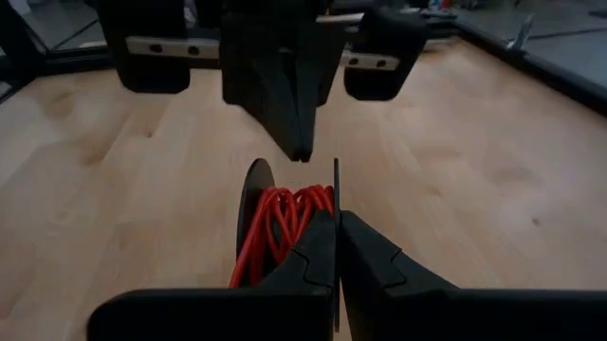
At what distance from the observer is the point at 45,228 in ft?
0.799

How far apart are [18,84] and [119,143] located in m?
0.309

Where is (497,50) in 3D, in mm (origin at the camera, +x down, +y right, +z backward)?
(-182, 284, -453)

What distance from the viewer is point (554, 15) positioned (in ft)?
10.971

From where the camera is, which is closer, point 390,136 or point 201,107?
point 390,136

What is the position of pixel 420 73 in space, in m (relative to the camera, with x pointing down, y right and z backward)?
(-0.139, 0.160, -0.430)

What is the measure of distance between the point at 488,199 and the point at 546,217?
39 mm

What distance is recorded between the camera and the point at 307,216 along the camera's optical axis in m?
0.117

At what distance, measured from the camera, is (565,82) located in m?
0.357

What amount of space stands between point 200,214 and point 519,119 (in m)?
0.334

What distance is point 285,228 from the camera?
113 mm

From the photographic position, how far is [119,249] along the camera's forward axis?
0.223 meters

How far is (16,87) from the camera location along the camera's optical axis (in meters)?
0.472

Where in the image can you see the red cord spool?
[275,227]

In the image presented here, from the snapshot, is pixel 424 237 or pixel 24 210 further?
pixel 24 210

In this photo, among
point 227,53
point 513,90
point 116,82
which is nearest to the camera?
point 227,53

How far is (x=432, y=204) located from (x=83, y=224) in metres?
0.279

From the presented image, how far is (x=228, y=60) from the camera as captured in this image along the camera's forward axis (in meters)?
0.172
